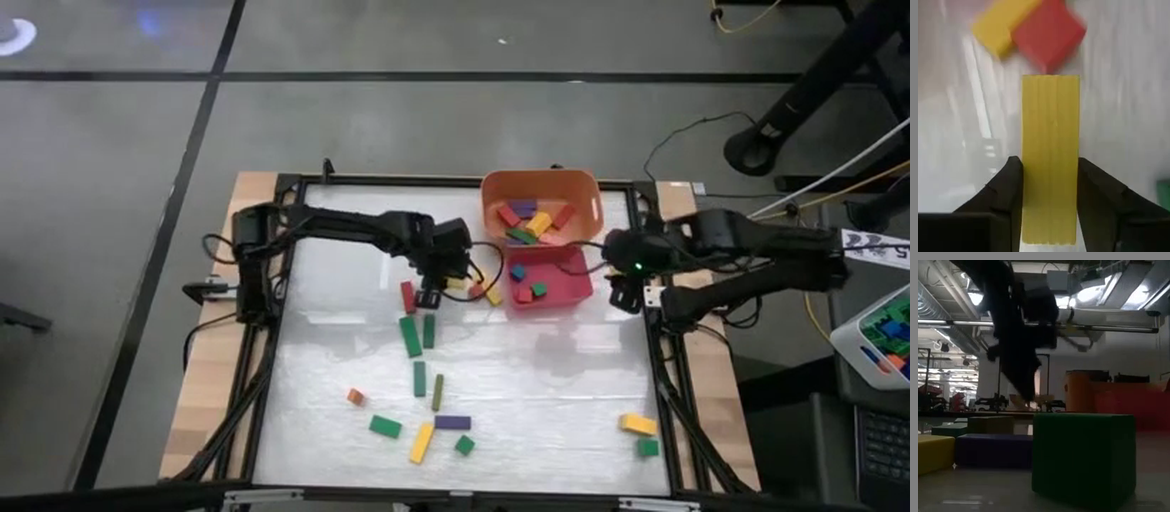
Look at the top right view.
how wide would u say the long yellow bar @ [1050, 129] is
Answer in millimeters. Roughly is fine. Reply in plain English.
The real-world width of the long yellow bar @ [1050, 129] is close to 22 millimetres.
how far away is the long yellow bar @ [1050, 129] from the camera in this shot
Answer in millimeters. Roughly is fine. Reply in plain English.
The long yellow bar @ [1050, 129] is at a depth of 94 millimetres.
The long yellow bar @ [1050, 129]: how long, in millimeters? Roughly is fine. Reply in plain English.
The physical length of the long yellow bar @ [1050, 129] comes to roughly 68 millimetres.
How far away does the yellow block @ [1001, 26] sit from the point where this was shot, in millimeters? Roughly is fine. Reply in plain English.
The camera sees the yellow block @ [1001, 26] at a depth of 135 millimetres.
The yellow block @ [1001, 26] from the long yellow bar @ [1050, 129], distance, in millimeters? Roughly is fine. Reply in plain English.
The 3D distance between the yellow block @ [1001, 26] and the long yellow bar @ [1050, 129] comes to 77 millimetres.
